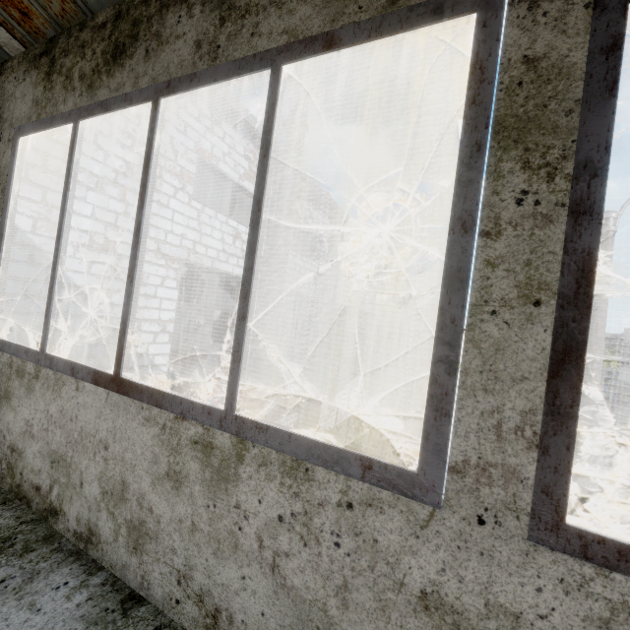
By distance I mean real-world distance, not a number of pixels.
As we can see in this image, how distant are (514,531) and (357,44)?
1580mm

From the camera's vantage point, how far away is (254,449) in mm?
1168

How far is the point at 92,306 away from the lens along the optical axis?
19.0 ft

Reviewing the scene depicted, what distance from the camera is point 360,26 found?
110 cm

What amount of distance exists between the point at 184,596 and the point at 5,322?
5490 millimetres

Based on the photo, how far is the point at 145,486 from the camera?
140cm

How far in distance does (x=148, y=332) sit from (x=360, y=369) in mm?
17109

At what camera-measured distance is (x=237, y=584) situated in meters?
1.16

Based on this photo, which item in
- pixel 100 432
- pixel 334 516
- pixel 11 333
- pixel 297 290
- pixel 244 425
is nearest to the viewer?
pixel 334 516

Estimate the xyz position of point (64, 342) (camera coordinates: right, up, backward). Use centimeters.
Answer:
(-434, -47, -546)

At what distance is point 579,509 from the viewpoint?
629cm

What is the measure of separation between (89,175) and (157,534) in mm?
6275

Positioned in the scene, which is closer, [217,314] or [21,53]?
[21,53]

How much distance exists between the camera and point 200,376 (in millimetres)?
24375

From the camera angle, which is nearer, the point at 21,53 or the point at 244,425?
the point at 244,425

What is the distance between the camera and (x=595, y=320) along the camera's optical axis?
6.44 m

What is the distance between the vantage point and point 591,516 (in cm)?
1188

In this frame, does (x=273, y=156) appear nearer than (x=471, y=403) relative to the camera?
No

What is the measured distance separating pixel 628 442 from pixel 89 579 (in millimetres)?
33357

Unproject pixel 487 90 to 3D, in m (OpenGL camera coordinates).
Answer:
(0.50, 0.65, -0.91)

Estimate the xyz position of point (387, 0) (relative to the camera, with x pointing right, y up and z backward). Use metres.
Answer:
(0.24, 1.06, -1.06)

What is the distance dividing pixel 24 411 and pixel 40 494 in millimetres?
493

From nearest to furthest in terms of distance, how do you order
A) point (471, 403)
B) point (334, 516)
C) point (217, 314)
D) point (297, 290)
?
point (471, 403) → point (334, 516) → point (297, 290) → point (217, 314)
